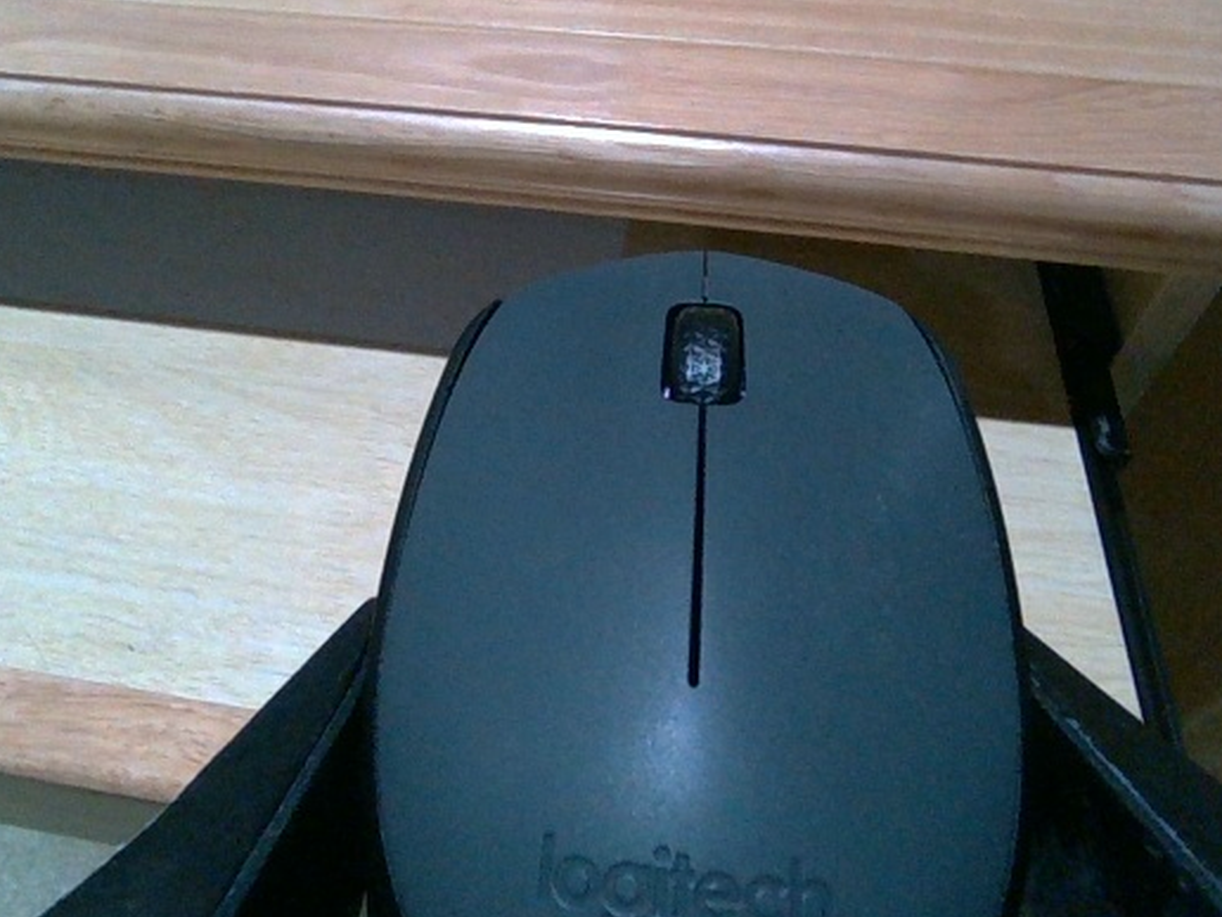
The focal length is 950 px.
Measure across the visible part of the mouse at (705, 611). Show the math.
Real span: about 5.7 cm
Endpoints: (376, 614), (1016, 610)
Span in pixels = sqrt((1016 - 376)^2 + (614 - 610)^2) = 640 px
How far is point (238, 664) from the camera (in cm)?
21.5
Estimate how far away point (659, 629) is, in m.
0.080
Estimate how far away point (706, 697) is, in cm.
7.6
